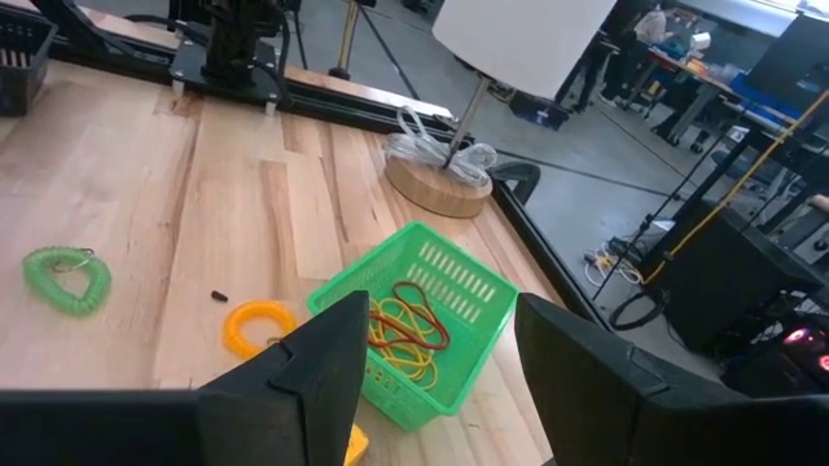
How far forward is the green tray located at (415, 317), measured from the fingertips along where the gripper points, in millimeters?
Approx. 217mm.

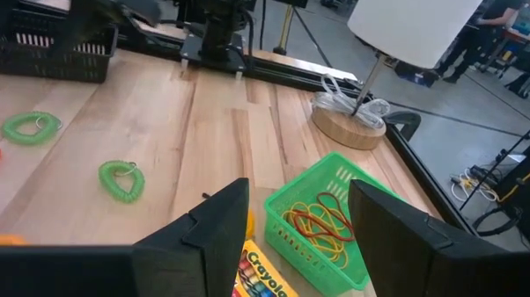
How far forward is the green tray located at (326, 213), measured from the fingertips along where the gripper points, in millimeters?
Approx. 207mm.

